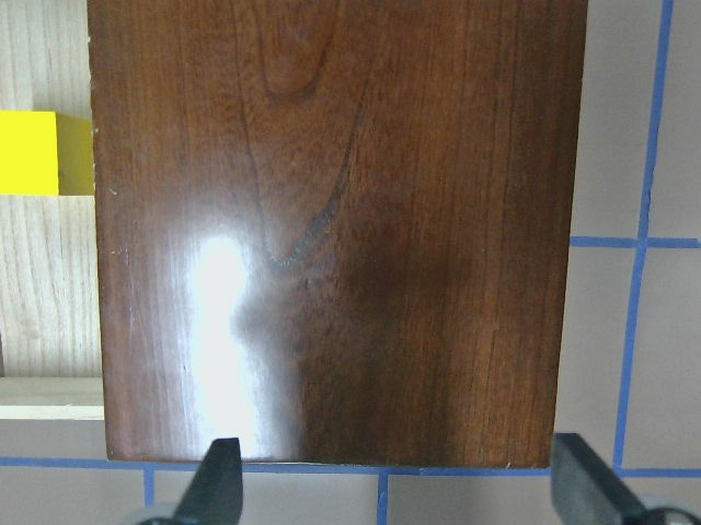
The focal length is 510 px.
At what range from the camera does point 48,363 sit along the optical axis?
0.38 m

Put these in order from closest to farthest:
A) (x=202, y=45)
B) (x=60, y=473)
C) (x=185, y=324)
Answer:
(x=202, y=45) → (x=185, y=324) → (x=60, y=473)

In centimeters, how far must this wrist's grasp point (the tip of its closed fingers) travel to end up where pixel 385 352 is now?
12.5

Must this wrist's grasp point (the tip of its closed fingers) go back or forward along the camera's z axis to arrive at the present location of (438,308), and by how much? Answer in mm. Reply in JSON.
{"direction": "forward", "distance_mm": 122}

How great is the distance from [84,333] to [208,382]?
0.14 meters

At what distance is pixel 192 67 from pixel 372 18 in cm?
9.7

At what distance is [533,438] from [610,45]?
374 millimetres

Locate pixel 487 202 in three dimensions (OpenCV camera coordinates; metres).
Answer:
(0.072, -0.033, 0.274)

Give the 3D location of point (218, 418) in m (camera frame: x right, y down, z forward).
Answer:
(-0.077, 0.088, 0.291)

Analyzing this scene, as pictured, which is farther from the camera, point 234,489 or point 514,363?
point 514,363

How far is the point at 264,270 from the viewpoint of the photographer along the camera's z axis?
0.28 metres

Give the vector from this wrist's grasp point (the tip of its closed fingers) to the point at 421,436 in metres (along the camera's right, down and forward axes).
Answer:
(0.027, 0.042, 0.133)

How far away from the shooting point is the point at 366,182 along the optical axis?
0.27m

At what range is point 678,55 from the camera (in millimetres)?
469

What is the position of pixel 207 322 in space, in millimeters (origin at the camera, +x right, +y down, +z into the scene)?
(-81, 32, 282)

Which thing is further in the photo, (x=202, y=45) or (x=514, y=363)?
(x=514, y=363)

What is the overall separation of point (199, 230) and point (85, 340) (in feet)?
0.55

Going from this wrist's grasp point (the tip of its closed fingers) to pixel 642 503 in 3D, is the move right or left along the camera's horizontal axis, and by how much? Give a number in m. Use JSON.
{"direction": "right", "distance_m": 0.051}

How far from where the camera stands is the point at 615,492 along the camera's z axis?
111mm

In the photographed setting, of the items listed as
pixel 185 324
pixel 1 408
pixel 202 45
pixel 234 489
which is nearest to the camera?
pixel 234 489

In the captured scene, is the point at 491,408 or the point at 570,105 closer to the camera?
the point at 570,105

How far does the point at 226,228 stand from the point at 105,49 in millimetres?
110

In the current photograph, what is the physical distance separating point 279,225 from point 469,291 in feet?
0.36

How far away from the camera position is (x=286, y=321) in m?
0.28

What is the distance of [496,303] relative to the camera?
0.28 meters

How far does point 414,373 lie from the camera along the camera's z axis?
0.29 m

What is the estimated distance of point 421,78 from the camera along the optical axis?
265 millimetres
